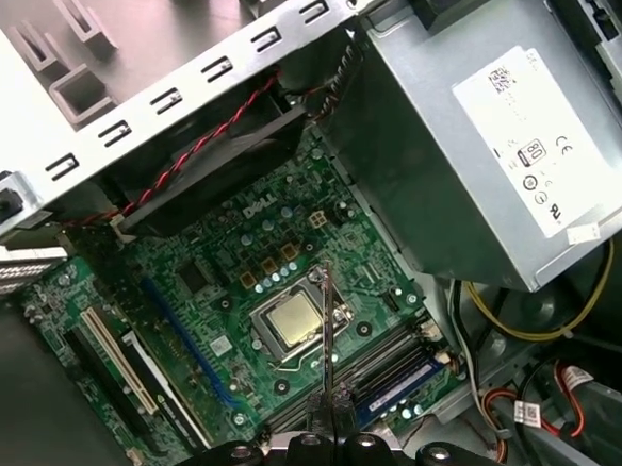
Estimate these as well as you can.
* **the spot at x=187, y=398 camera distance (centimetres):** 24
* **closer: the spot at x=41, y=383 or the spot at x=477, y=352:** spot at x=41, y=383
* **camera distance the spot at x=143, y=73 minus the spot at x=350, y=88 (centimetres):** 9
* **estimated depth of the spot at x=475, y=392 (centimetres):** 31
* **depth at the spot at x=87, y=192 (centimetres):** 16
* **direct distance the spot at x=350, y=88–the spot at x=143, y=73 (centimetres):** 18
* **the spot at x=41, y=383 to the spot at x=477, y=352 dist (centimetres):** 32
